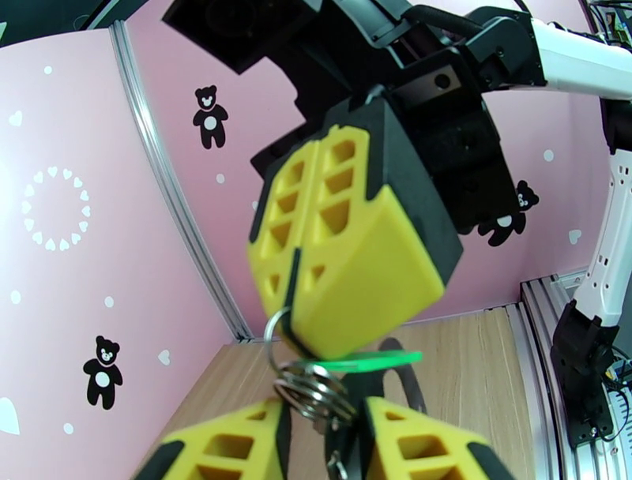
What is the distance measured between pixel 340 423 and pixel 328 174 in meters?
0.069

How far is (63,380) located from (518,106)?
0.971m

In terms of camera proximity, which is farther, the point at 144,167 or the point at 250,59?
the point at 144,167

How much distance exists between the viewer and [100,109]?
1.937ft

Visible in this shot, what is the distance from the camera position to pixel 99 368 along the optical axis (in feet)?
1.630

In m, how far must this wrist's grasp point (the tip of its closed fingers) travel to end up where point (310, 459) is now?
0.434

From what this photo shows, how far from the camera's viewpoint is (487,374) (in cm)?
44.8

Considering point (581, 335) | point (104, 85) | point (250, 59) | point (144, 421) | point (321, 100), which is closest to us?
point (250, 59)

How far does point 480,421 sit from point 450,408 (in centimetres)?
5.6

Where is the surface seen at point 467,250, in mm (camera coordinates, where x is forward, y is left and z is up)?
(625, -285, -6)

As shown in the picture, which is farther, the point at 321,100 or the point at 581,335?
the point at 581,335

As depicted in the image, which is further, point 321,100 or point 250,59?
point 321,100

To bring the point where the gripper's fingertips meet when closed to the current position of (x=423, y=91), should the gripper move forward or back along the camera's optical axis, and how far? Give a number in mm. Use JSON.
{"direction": "forward", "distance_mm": 17}

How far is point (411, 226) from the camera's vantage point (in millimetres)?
79

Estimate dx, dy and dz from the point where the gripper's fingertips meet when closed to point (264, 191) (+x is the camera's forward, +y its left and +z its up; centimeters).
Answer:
(2.2, 2.3, 6.8)

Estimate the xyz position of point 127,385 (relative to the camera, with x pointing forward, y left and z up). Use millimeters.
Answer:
(544, 410, -286)

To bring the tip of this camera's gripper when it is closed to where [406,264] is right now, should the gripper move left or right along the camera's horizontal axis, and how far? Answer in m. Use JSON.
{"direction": "right", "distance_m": 0.017}

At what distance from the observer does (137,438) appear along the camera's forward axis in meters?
0.511

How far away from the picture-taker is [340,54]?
116mm

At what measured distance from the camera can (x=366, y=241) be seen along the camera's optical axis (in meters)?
0.072

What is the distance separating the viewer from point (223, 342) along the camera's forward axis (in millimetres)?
847

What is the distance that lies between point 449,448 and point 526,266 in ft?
2.197

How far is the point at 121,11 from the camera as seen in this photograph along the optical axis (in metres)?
1.566

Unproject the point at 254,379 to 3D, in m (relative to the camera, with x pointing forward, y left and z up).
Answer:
(0.663, 0.152, -0.283)

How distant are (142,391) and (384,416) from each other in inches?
27.21

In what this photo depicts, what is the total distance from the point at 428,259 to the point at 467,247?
1.960 ft

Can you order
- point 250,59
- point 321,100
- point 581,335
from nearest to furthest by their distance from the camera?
point 250,59, point 321,100, point 581,335
